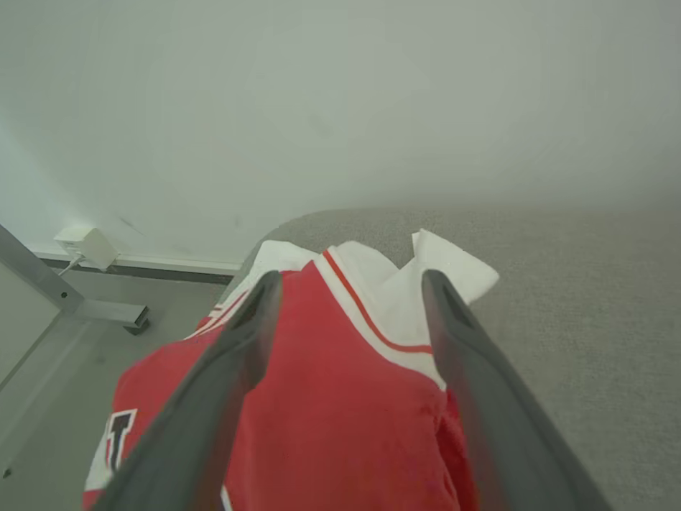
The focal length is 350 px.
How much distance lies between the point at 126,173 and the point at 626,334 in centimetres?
66.8

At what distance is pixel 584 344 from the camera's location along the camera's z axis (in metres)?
0.198

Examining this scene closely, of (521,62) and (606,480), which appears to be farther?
(521,62)

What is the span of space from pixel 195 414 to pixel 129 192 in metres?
0.649

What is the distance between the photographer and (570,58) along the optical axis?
0.321 m

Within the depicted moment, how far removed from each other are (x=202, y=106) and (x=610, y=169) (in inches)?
19.47

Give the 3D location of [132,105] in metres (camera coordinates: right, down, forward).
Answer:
(-0.286, -0.207, 0.485)

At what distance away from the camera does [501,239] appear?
0.929 ft

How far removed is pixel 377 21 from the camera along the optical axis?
13.64 inches

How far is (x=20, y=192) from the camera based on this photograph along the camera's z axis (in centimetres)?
68.6

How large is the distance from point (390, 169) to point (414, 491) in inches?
15.20

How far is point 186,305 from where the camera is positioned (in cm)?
77.1

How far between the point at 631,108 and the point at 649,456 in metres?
0.333

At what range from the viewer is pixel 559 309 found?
0.219 m

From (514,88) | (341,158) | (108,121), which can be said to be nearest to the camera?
(514,88)

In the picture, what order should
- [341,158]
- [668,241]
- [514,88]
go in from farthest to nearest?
[341,158] > [514,88] > [668,241]

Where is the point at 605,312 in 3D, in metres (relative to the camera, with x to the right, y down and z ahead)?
(0.169, 0.036, 0.210)

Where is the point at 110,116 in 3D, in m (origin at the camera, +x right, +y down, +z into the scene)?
(-0.330, -0.202, 0.506)

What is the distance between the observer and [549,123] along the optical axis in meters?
0.361

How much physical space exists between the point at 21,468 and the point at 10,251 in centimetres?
37.3

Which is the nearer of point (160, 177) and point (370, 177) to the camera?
point (370, 177)

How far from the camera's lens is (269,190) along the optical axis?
1.703 ft

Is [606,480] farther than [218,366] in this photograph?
Yes
